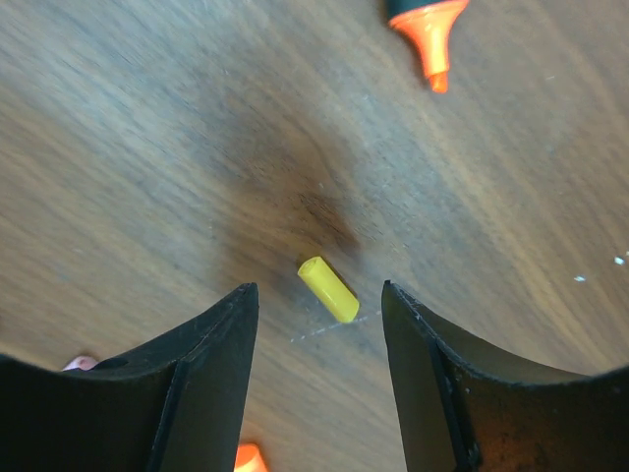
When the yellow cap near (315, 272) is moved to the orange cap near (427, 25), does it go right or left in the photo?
Right.
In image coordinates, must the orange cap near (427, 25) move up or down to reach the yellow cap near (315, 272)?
Down.
